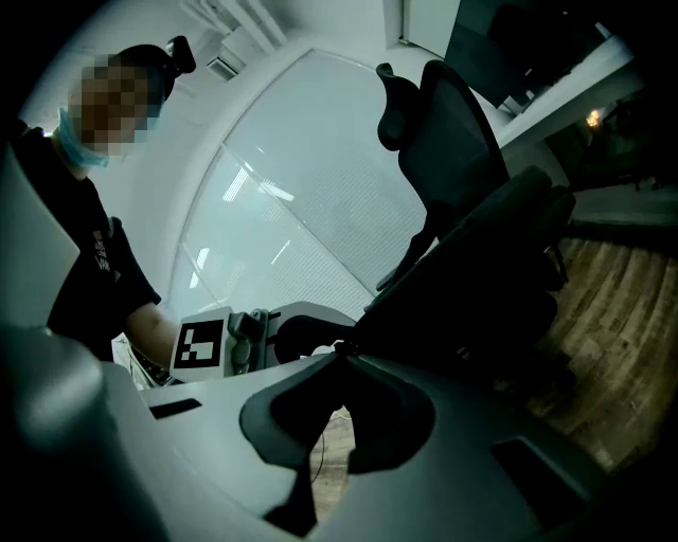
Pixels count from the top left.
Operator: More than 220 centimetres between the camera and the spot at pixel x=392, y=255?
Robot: no
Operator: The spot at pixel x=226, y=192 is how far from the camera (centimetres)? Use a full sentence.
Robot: Looking through the camera, the spot at pixel x=226, y=192 is about 114.8 centimetres away.
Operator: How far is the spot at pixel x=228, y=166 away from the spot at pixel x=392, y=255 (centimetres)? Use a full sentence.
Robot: The segment joining the spot at pixel x=228, y=166 and the spot at pixel x=392, y=255 has a length of 156.0 centimetres.
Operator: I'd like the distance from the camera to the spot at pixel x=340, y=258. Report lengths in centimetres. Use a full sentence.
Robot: Measured from the camera, the spot at pixel x=340, y=258 is 101.6 centimetres away.
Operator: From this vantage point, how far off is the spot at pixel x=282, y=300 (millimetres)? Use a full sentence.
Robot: From the lens, the spot at pixel x=282, y=300 is about 1183 millimetres away.
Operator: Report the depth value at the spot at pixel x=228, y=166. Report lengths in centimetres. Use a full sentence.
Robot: The spot at pixel x=228, y=166 is at a depth of 110.1 centimetres.
